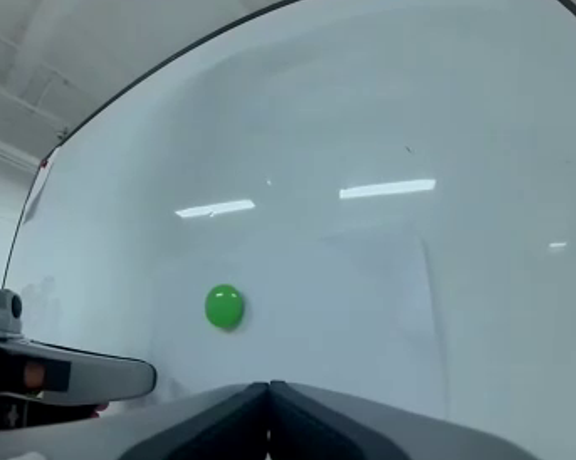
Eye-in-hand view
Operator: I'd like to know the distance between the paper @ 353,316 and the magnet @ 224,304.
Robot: 8.4 cm
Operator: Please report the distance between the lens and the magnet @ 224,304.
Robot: 16.2 cm
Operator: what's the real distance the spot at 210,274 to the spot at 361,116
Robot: 16.6 cm
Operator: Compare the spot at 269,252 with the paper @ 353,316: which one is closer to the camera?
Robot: the paper @ 353,316
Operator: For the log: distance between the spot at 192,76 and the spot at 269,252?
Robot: 29.1 cm
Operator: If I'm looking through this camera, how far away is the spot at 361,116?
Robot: 18.4 cm
